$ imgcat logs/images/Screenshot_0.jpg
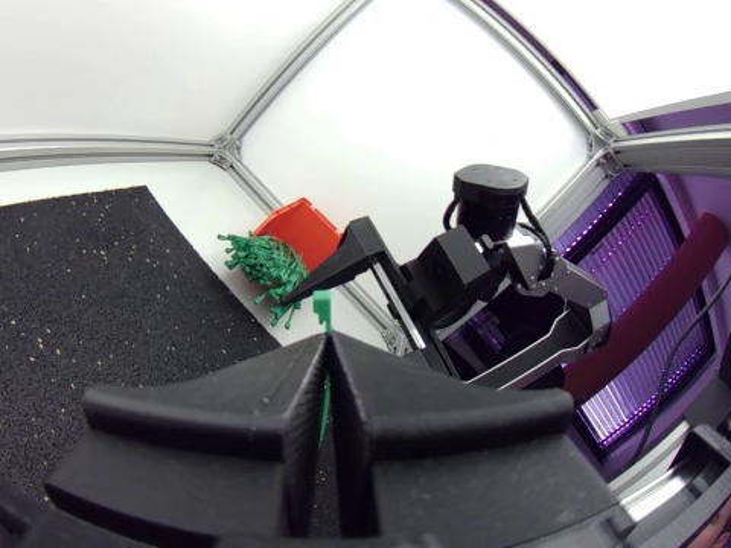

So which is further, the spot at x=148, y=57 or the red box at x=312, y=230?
The red box at x=312, y=230
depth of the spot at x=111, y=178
Around 0.45 m
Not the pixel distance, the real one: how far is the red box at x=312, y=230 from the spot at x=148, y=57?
Around 0.50 m
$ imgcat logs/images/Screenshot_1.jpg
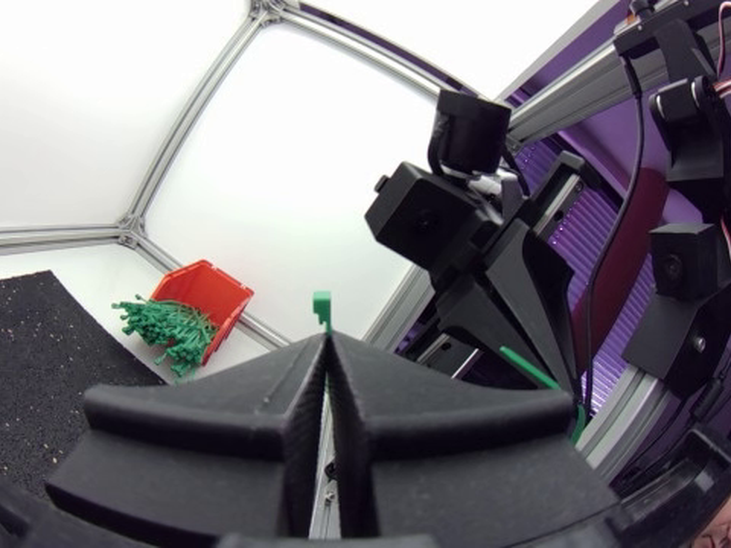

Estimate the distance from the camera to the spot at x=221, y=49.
Around 0.71 m
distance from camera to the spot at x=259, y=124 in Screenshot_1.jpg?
Around 0.78 m
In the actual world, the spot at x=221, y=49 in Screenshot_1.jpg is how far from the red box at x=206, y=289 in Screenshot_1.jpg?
Around 0.63 m
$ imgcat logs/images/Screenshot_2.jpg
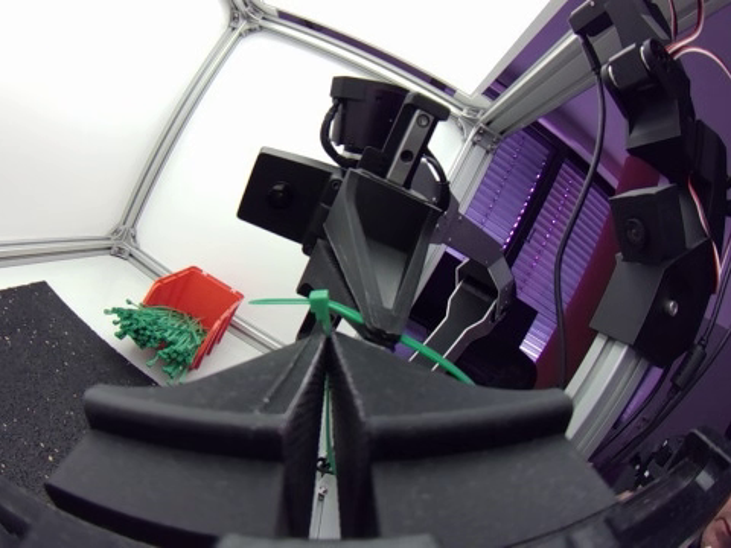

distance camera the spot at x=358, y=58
Around 0.75 m
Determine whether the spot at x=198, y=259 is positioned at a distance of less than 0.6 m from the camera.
No
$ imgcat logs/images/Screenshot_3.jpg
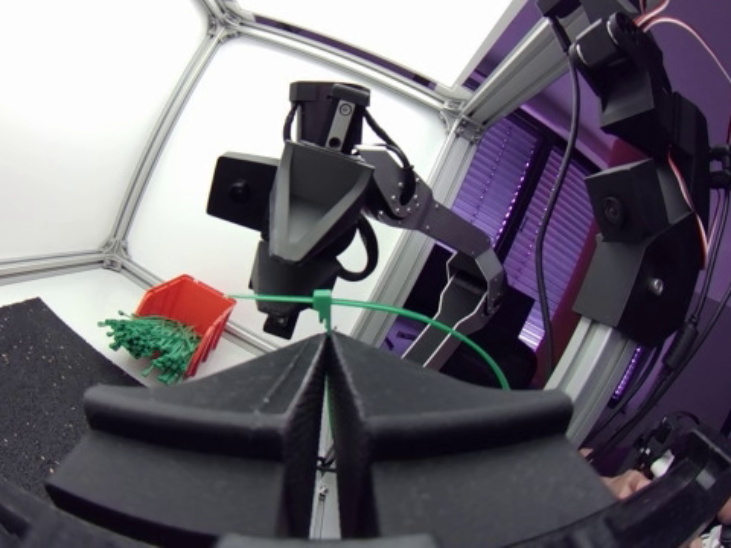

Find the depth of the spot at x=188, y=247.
Around 0.82 m
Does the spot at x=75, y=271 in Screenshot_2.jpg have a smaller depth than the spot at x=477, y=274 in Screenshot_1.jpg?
No
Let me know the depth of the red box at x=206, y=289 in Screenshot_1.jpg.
Around 0.71 m
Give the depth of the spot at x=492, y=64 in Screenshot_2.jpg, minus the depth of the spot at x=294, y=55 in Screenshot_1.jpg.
-0.20 m
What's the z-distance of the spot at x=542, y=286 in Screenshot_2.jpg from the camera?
Around 2.55 m
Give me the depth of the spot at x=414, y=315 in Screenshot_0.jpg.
Around 0.27 m
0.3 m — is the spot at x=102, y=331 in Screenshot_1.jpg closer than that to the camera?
No
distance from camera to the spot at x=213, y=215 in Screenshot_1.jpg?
Around 0.81 m
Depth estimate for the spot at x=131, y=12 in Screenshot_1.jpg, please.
Around 0.38 m
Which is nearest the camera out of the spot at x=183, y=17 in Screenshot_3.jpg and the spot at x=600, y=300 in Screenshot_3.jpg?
The spot at x=600, y=300 in Screenshot_3.jpg
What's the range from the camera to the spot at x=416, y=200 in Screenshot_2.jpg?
Around 0.16 m
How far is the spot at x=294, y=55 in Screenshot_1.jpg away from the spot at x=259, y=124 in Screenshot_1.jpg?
Around 0.21 m
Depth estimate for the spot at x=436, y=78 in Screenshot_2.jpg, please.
Around 0.72 m
